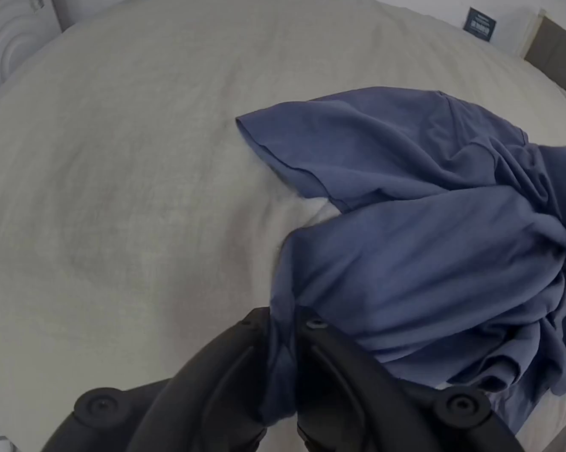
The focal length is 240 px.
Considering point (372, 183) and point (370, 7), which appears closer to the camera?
point (372, 183)

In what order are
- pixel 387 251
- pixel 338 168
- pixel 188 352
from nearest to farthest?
pixel 188 352, pixel 387 251, pixel 338 168

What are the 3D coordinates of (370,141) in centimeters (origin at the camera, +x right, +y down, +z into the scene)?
(6.2, -6.0, 16.0)

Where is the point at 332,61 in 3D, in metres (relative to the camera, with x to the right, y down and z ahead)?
(0.055, -0.182, 0.226)

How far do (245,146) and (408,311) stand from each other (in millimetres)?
147

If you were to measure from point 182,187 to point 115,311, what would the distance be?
87mm

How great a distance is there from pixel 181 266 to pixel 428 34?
61.7cm

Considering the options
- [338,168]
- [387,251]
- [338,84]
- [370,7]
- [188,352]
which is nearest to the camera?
[188,352]

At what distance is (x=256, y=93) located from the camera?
0.625 ft

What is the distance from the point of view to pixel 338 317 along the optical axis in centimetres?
12.0

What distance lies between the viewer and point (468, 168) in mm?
154

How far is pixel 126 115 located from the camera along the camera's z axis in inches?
7.00

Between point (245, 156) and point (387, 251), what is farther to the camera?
point (245, 156)

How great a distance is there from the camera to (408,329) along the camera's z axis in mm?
115

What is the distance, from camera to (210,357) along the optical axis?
0.067 m

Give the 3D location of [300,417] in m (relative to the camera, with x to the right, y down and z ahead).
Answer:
(0.008, 0.082, 0.083)

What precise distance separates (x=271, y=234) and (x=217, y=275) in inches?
1.46

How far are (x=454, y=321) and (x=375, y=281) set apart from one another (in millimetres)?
55

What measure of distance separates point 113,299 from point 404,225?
0.174m

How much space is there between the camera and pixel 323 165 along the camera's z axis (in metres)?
0.148

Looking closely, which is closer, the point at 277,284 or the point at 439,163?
the point at 277,284

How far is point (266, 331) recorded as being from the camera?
89mm

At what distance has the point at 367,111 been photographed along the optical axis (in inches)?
7.02
